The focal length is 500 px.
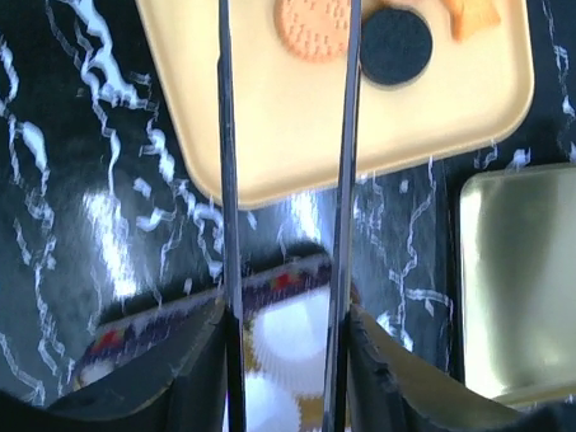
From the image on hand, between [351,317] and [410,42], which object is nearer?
[351,317]

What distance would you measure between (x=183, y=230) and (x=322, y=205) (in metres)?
0.09

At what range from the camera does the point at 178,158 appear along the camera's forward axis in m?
0.30

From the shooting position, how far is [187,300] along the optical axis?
317mm

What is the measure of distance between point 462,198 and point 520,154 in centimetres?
5.1

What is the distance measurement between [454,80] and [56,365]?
314 millimetres

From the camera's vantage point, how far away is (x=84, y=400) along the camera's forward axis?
0.233 feet

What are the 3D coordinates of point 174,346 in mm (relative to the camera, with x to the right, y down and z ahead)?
(-23, 27, 101)

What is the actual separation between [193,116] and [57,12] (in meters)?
0.09

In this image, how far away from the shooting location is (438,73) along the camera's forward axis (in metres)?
0.31

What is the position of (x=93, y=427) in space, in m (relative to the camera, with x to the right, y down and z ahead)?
(-0.017, 0.019, 0.043)

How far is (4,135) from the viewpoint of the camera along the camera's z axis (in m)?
0.29

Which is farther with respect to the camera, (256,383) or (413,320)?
(413,320)

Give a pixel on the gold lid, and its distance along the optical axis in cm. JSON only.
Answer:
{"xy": [561, 276], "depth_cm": 35.6}

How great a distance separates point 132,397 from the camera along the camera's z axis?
73 millimetres

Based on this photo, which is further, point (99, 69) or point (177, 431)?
point (99, 69)

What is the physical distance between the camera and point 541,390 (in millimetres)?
367

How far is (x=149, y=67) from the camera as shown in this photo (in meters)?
0.29
